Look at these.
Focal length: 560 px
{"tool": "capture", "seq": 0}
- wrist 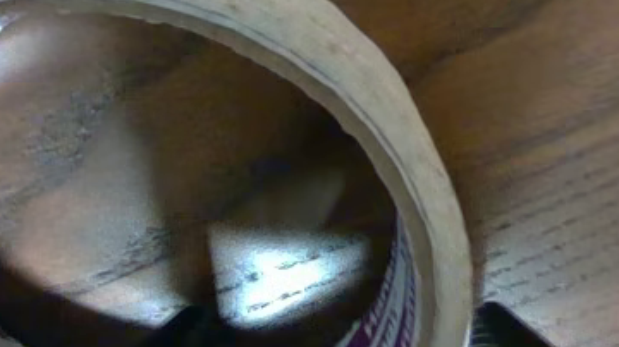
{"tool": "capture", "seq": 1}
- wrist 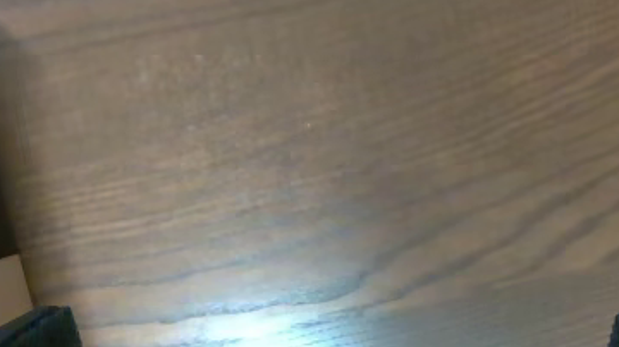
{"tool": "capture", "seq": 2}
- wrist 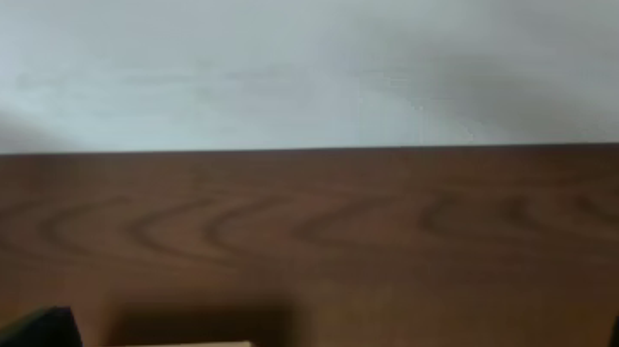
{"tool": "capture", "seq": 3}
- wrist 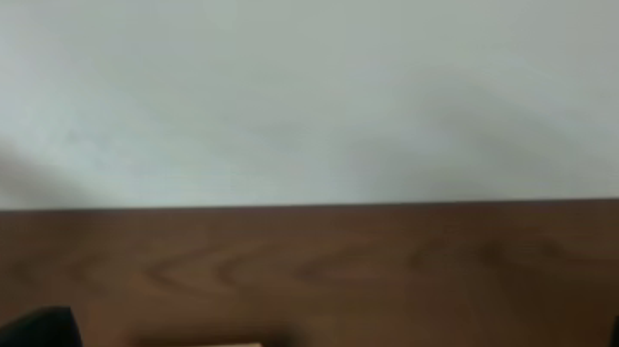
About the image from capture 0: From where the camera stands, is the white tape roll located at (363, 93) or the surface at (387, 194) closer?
the white tape roll located at (363, 93)
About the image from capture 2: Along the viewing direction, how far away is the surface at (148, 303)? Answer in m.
0.619 m
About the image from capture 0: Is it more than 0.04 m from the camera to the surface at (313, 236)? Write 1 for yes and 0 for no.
1
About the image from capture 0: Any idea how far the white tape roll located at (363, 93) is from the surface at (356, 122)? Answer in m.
0.004 m
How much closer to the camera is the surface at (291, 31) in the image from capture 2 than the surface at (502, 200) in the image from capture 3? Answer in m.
0.234 m
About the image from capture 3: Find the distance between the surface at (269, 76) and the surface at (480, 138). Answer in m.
0.259 m
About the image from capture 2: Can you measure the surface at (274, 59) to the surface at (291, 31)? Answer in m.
0.044 m
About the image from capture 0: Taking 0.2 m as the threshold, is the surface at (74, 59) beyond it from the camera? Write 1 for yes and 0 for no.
0
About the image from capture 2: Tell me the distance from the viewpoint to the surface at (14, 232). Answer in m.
0.700 m
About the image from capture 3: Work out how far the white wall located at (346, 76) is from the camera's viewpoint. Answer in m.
0.604 m
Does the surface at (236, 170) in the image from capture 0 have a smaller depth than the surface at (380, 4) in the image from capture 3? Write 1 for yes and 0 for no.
1
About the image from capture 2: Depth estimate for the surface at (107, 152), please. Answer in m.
0.735 m
